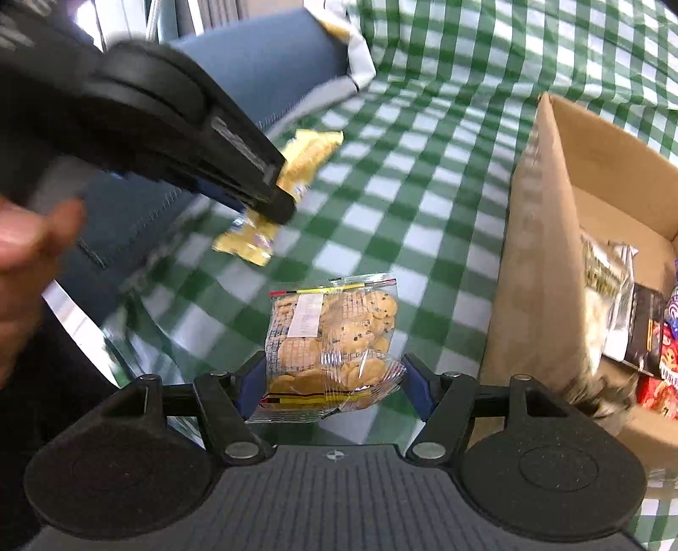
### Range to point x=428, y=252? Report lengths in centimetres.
28.6 cm

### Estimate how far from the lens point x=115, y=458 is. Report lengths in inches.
1.8 in

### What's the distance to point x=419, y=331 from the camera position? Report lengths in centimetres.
23.9 cm

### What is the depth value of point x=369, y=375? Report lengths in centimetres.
12.2 cm

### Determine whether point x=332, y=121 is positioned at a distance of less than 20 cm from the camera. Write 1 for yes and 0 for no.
0

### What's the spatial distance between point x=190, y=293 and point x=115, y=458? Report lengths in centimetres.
22.6 cm

